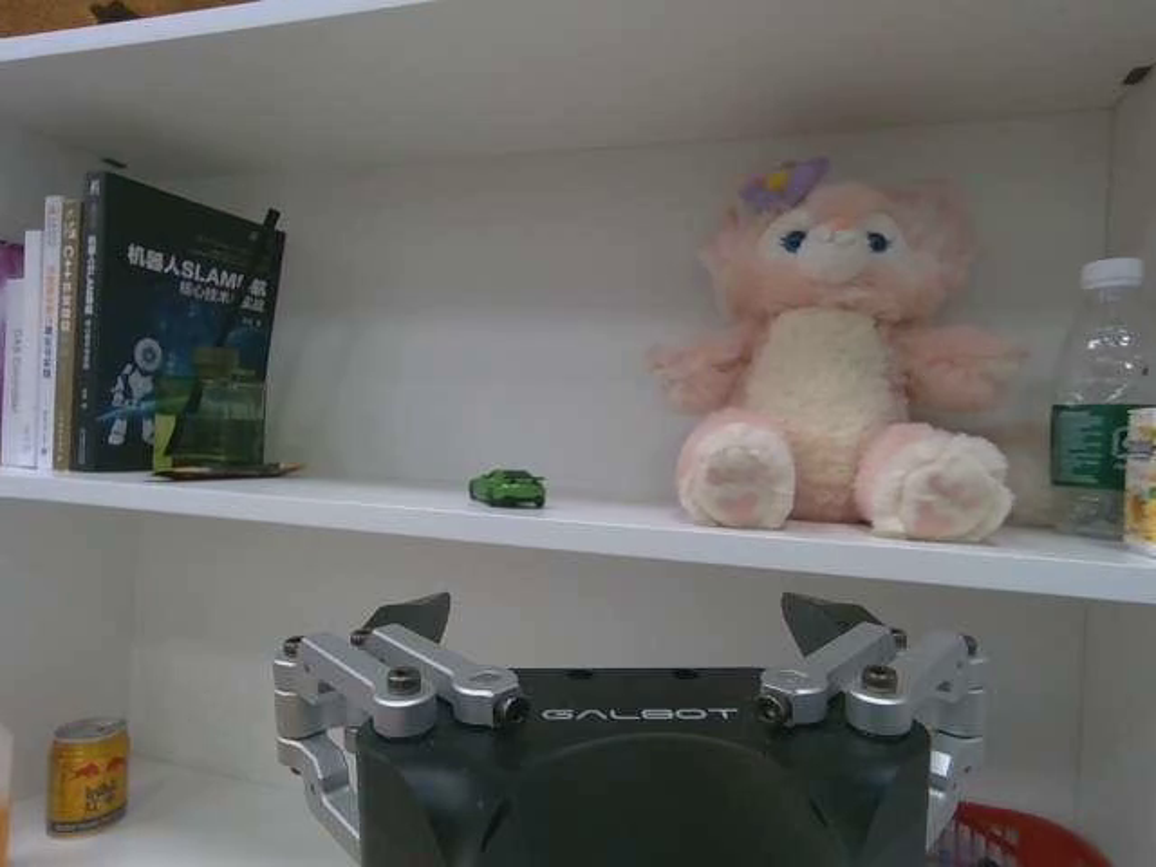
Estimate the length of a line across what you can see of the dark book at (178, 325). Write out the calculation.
Physical span ≈ 18.0 cm
Edges: (78, 320), (269, 330)
Span in pixels = √((269 - 78)² + (330 - 320)²) = 191 px
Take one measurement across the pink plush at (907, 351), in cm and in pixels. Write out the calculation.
Physical span ≈ 20.3 cm
Edges: (706, 339), (1020, 359)
Span in pixels = √((1020 - 706)² + (359 - 339)²) = 315 px
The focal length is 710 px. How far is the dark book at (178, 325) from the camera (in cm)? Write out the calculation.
Distance from the camera = focal length · physical span / span in pixels = 710 · 18.0 / 191 = 66.9 cm
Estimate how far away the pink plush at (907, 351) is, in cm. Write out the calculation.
Distance from the camera = focal length · physical span / span in pixels = 710 · 20.3 / 315 = 45.8 cm
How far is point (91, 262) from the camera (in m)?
0.590
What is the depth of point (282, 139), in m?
0.669
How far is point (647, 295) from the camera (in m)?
0.643
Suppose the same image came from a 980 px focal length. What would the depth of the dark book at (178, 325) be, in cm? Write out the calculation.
Distance from the camera = focal length · physical span / span in pixels = 980 · 18.0 / 191 = 92.4 cm
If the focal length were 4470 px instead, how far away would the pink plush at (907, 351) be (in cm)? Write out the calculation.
Distance from the camera = focal length · physical span / span in pixels = 4470 · 20.3 / 315 = 288.1 cm
